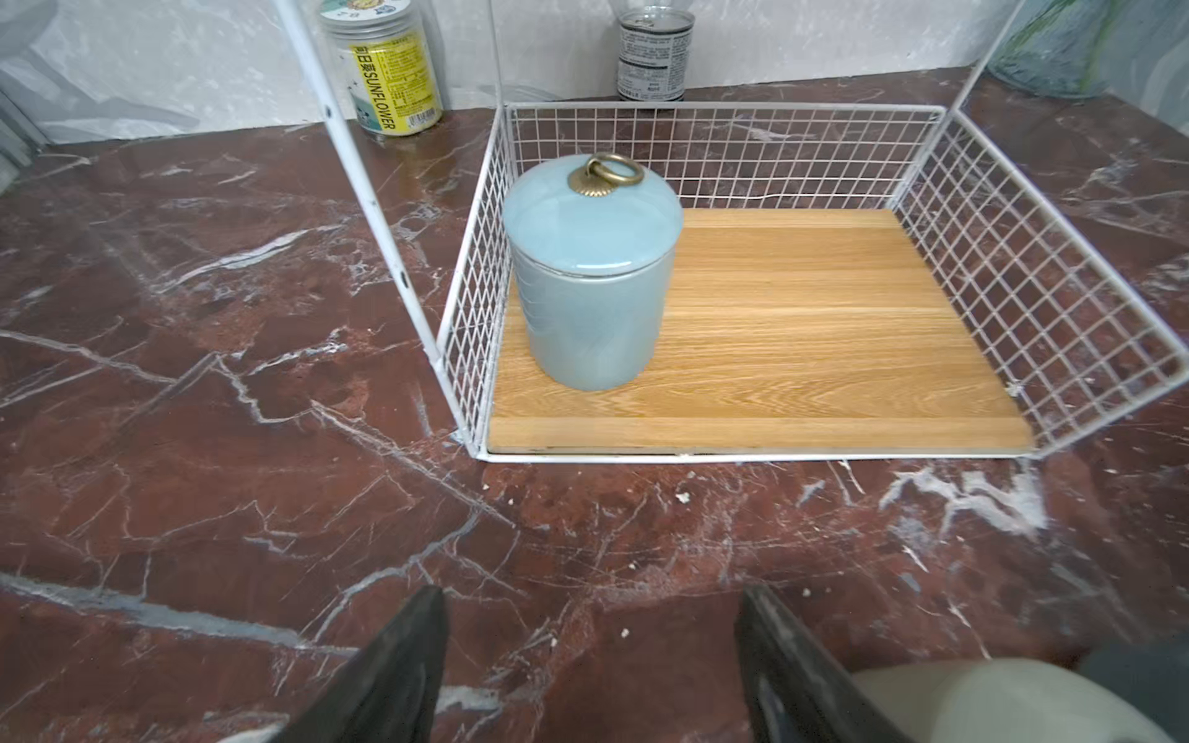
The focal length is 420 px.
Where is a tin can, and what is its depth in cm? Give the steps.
Location: (654, 29)
Edges: (619, 53), (688, 54)
Span in pixels = √((688 - 619)² + (54 - 53)²) = 69 px
Physical span ≈ 6.8 cm
Depth = focal length × physical span / span in pixels = 420 × 6.8 / 69 = 41.4 cm
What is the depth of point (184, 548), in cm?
19.7
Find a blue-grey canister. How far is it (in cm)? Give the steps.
Location: (592, 212)
Edges: (517, 286), (674, 255)
Span in pixels = √((674 - 517)² + (286 - 255)²) = 160 px
Physical span ≈ 7.1 cm
Depth = focal length × physical span / span in pixels = 420 × 7.1 / 160 = 18.6 cm
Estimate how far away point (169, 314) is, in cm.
27.6
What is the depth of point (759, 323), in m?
0.26
